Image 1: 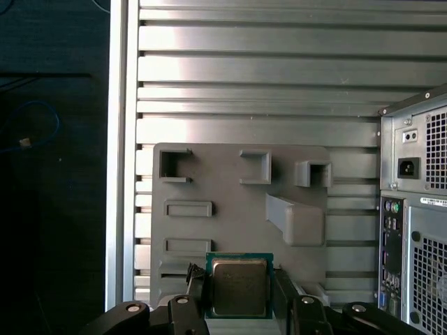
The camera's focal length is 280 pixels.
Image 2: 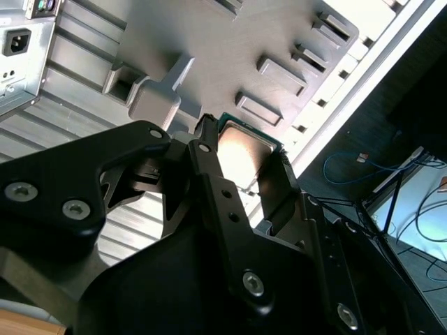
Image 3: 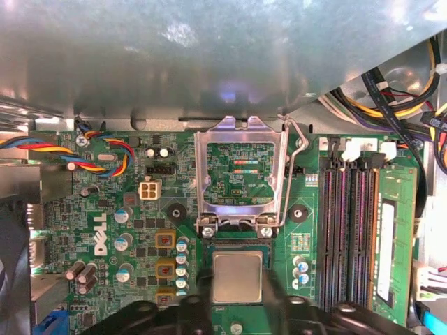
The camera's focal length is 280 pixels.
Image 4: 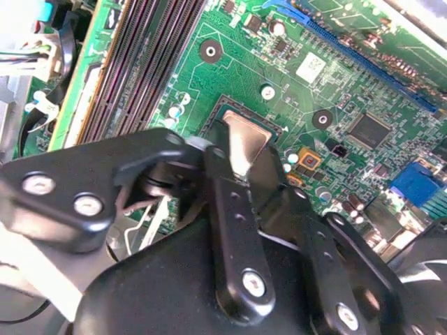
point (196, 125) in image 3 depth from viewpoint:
17.6 centimeters
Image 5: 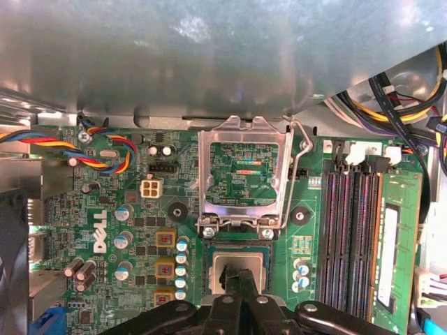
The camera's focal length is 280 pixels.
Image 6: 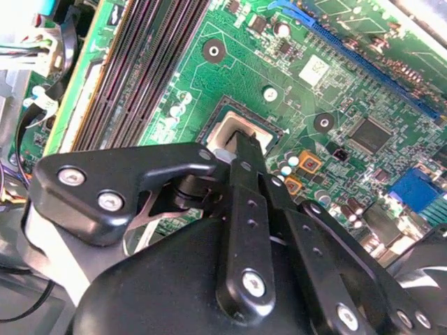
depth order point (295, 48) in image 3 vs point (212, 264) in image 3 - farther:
point (212, 264) in image 3
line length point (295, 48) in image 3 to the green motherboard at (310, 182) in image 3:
12.8 centimeters
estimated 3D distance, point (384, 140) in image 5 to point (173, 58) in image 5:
15.8 centimeters
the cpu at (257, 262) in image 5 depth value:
16.7 centimeters
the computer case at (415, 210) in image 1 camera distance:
27.9 centimeters
